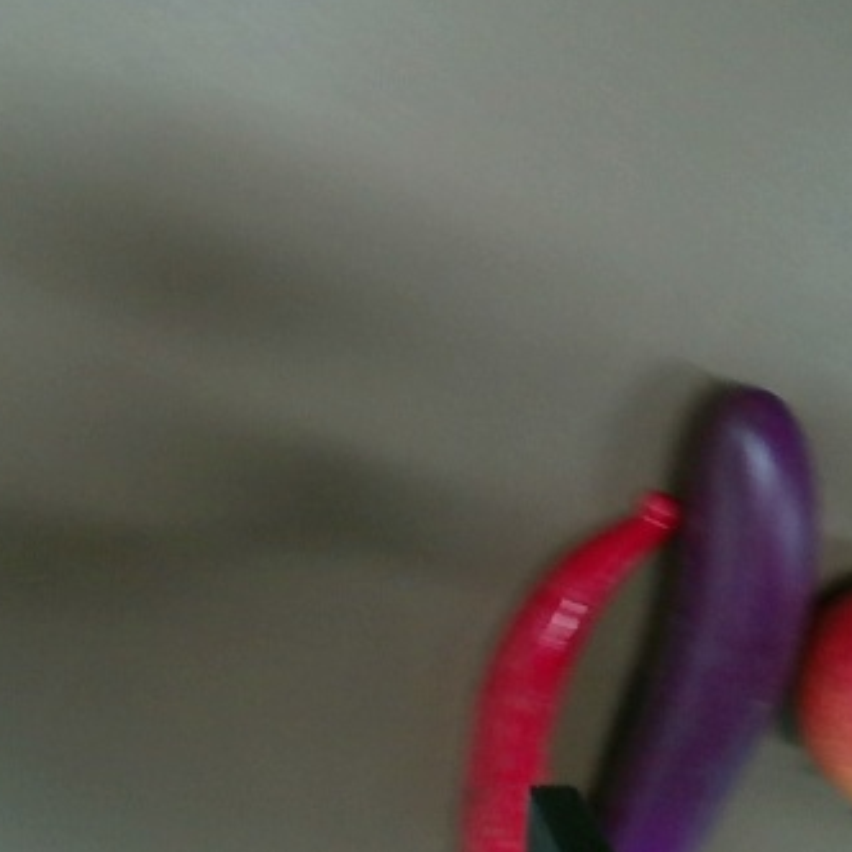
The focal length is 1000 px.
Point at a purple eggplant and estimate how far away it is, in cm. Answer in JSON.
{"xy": [748, 535], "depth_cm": 29.1}
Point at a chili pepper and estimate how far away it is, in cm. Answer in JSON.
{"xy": [550, 630], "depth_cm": 32.3}
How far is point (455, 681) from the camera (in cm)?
33.8
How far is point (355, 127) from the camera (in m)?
0.268
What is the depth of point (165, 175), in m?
0.267
